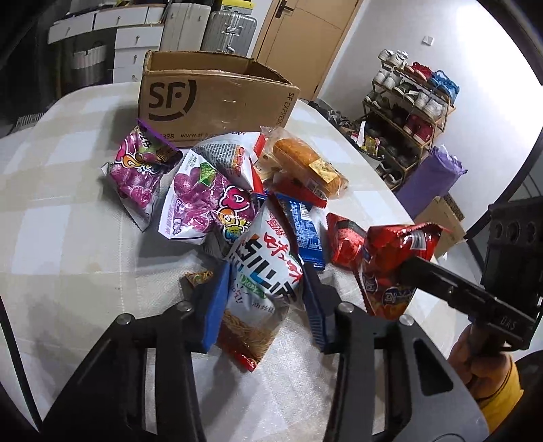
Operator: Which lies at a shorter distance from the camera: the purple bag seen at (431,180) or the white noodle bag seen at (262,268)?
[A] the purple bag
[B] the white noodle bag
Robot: [B] the white noodle bag
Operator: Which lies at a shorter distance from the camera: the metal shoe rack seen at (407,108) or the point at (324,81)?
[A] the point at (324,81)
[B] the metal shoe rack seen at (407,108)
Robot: [B] the metal shoe rack seen at (407,108)
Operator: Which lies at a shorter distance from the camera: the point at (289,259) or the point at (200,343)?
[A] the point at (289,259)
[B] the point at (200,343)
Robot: [B] the point at (200,343)
